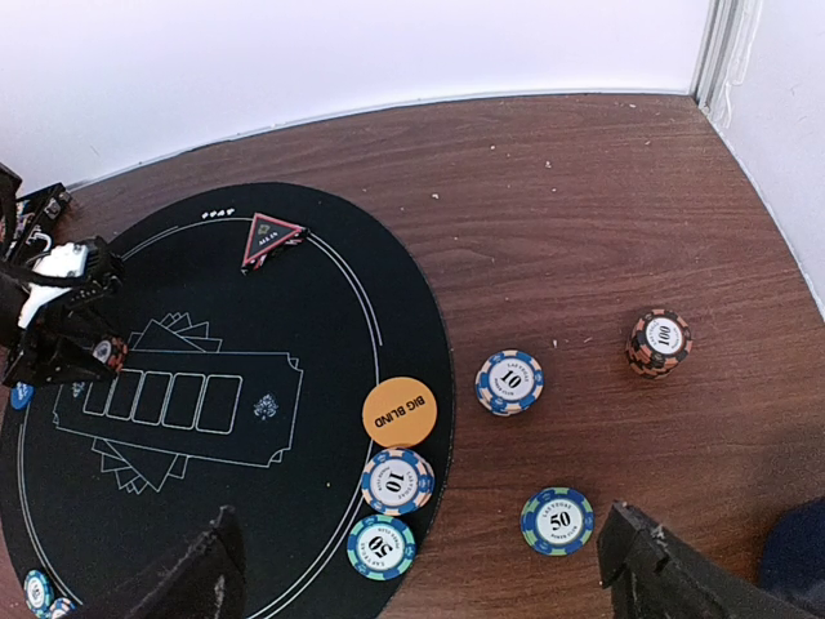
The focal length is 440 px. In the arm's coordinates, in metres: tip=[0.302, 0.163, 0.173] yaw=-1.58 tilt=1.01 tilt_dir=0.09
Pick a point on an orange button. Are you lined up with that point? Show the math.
Orange button: pixel (400, 409)
Where the gripper would land, going straight down: (469, 553)
Offset right in the picture ≈ -0.040 m
Offset up in the picture ≈ 0.092 m
Picture right, in the arm's axes = (cos(yaw), sin(yaw)) = (cos(-1.58), sin(-1.58)) = (-0.009, -1.000)
Picture up, in the arm's axes = (-sin(yaw), cos(yaw)) = (1.000, -0.009)
Move = offset right × picture right + offset up × picture up = -0.040 × (-0.009, -1.000) + 0.092 × (1.000, -0.009) = (0.092, 0.039) m
Target = tip + move = (0.302, 0.163) + (0.092, 0.039) = (0.394, 0.202) m
Distance to move = √(0.092² + 0.039²) = 0.100 m
Lined up (within 0.02 m)? 0.100 ≥ 0.02, so no
